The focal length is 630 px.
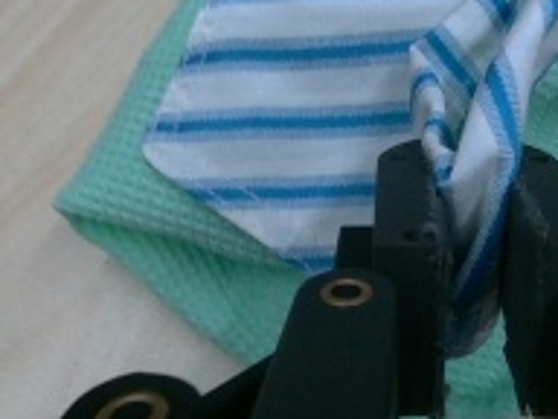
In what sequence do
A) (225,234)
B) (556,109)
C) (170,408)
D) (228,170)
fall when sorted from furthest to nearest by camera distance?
(556,109) → (225,234) → (228,170) → (170,408)

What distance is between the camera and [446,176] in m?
0.088

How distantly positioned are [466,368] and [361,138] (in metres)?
0.063

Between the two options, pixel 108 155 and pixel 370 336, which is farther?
pixel 108 155

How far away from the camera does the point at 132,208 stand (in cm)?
13.7

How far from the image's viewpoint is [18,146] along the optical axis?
17.0 centimetres

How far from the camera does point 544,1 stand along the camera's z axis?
8.2 cm

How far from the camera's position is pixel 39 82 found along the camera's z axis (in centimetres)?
17.5

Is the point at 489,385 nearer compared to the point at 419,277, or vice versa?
the point at 419,277

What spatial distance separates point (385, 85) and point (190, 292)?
0.069 meters

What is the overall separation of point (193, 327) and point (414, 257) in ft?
0.278

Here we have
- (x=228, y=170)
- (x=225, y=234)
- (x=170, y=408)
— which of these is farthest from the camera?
(x=225, y=234)

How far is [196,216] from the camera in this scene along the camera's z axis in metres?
0.132

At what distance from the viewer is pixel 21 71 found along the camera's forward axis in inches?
6.98

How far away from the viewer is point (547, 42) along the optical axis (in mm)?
84

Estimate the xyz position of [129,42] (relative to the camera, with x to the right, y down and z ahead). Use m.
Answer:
(-0.039, -0.045, 0.176)

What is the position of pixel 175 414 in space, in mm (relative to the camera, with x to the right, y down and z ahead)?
(-9, 18, 62)

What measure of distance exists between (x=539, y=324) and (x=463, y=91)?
0.038 metres

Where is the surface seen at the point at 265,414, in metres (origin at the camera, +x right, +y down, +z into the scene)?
(-0.001, 0.017, 0.057)

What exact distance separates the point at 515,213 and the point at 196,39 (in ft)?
0.200

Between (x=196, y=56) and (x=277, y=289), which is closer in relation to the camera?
(x=196, y=56)

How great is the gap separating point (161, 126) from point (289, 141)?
2.3cm

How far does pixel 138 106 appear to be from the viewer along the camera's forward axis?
5.45 inches
